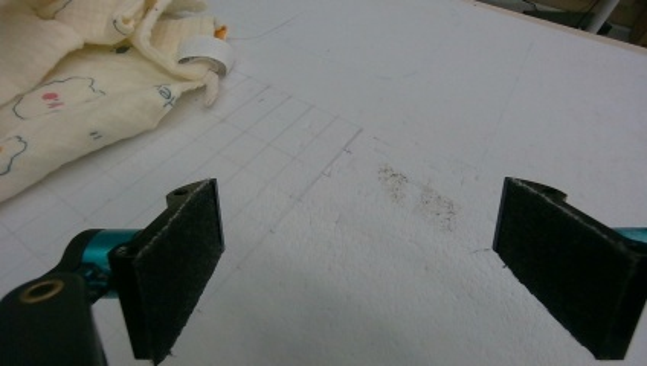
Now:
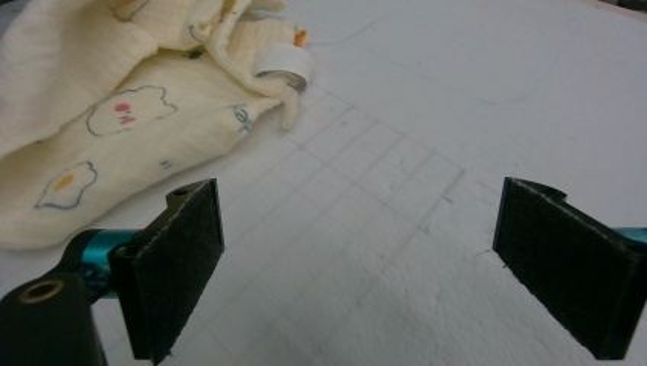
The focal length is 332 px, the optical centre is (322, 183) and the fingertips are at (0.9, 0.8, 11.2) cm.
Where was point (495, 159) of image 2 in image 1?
[388, 119]
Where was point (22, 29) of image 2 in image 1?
out of view
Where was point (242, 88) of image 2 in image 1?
[168, 75]
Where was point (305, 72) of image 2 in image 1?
[226, 59]
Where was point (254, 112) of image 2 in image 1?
[177, 90]
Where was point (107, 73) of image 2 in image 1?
[32, 66]
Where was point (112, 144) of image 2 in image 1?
[41, 122]
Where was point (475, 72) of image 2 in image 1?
[374, 55]
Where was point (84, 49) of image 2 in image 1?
[7, 44]
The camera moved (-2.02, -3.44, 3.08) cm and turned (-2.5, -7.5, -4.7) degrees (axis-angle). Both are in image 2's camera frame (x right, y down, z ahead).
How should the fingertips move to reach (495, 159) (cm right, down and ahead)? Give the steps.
Same point in image 1: (388, 119)
Lens distortion: small
Without the rotation = (388, 119) rotated by (2.5, 7.5, 4.7) degrees = (441, 109)
Disparity in x = 441 - 495 = -54 px
Pixels from centre = 441 - 322 = 119 px
Depth = (focal length * move right - pixels from centre * move ahead) / disparity = (332 * (-2.02) - 119 * 3.08) / (-54) = (-670.64 - 366.52) / (-54) = -1037.16 / (-54) = 19.2 cm
Right of the camera = (x - centre x) * depth / focal length = (495 - 322) * 19.2 / 332 = 10.0 cm
Down from the camera = (y - centre y) * depth / focal length = (159 - 183) * 19.2 / 332 = -1.4 cm
Offset = (right, down, depth) - fingertips = (10.0, -1.4, 19.2) - (0.9, 0.8, 11.2) = (9.1, -2.2, 8.0) cm
Between the fingers? no
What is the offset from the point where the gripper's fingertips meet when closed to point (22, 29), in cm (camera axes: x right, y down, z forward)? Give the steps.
Same point in image 1: out of view, so can't triangulate
Depth: about 18.1 cm
Right of the camera: about -16.5 cm
Down from the camera: about -8.5 cm
Offset = (right, down, depth) - fingertips = (-16.5, -8.5, 18.1) - (0.9, 0.8, 11.2) = (-17.4, -9.3, 6.9) cm
Between the fingers? no
